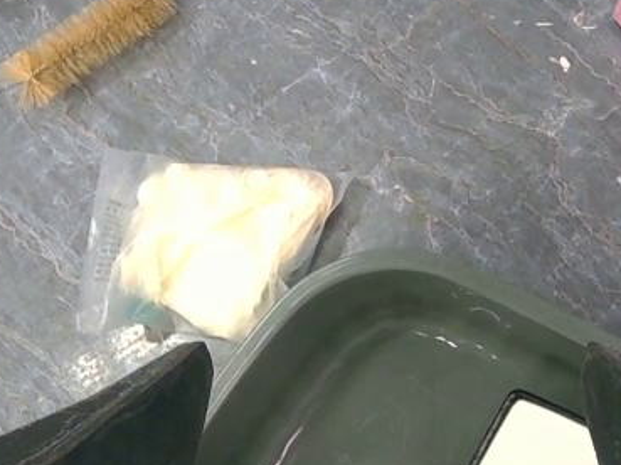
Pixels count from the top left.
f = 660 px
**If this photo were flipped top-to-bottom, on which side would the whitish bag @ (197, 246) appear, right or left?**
left

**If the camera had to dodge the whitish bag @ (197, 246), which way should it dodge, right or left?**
right

